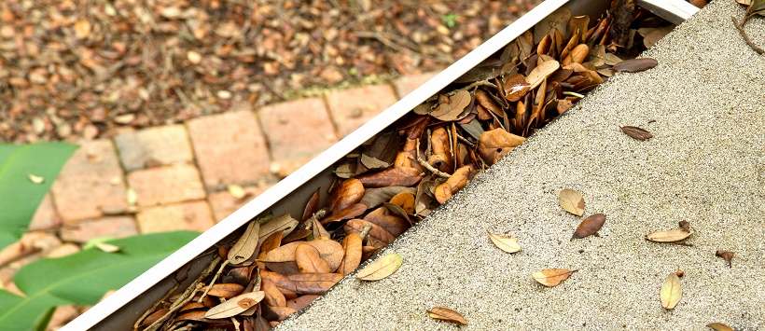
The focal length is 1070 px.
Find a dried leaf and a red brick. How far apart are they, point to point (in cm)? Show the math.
Dried leaf: pixel (391, 178), depth: about 124.4 cm
Red brick: pixel (90, 183), depth: about 184.3 cm
Difference in the image plane: about 51.5 cm
Depth difference = 184.3 - 124.4 = 59.9 cm
Straight-line distance = sqrt(difference in the image plane^2 + depth difference^2) = sqrt(51.5^2 + 59.9^2) = 79.0 cm
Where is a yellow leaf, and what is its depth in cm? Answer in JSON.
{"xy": [669, 236], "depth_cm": 114.8}
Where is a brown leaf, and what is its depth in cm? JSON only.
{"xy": [320, 245], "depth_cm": 118.0}
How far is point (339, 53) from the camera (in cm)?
212.8
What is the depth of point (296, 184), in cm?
117.8
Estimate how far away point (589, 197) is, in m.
1.180
